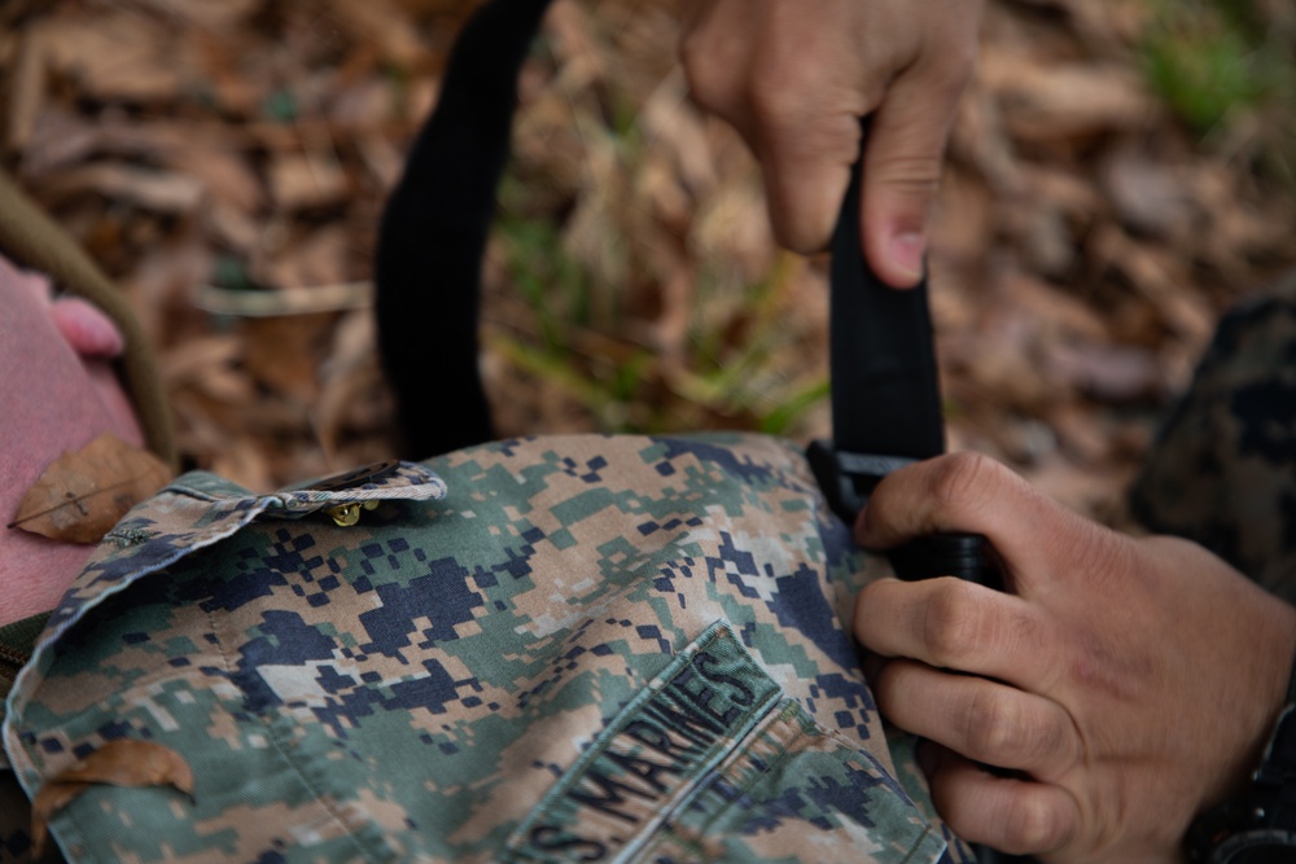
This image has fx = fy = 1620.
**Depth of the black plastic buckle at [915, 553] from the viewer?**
35 cm

